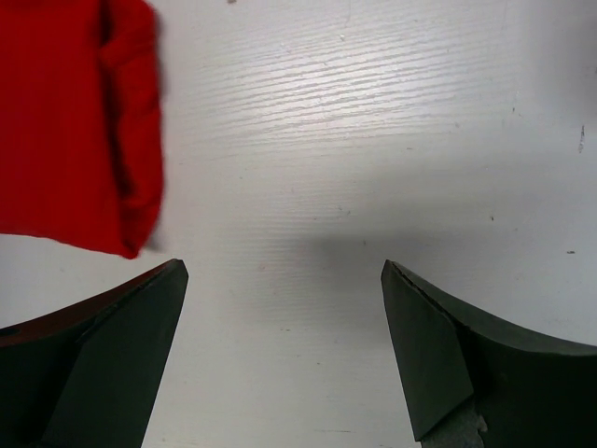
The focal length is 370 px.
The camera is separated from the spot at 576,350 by 6.3 centimetres.
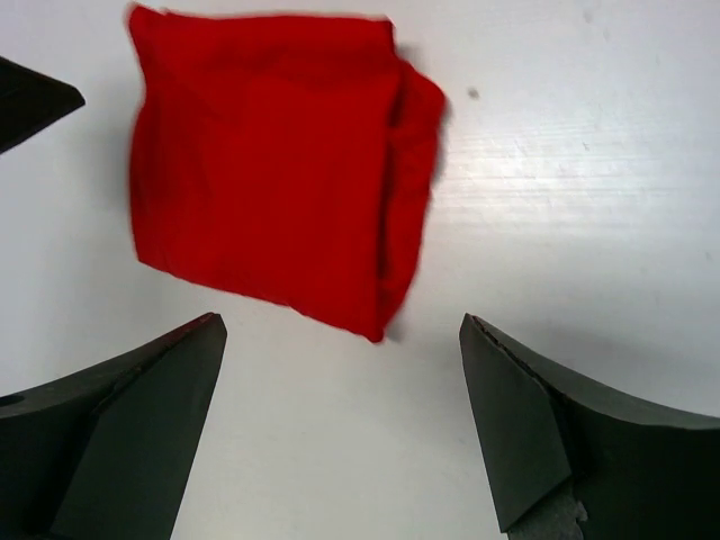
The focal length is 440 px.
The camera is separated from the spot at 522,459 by 9.5 centimetres.
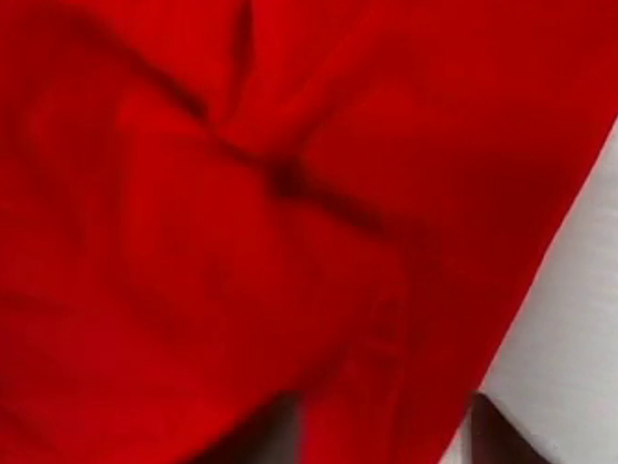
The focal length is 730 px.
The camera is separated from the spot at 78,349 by 22.6 centimetres.
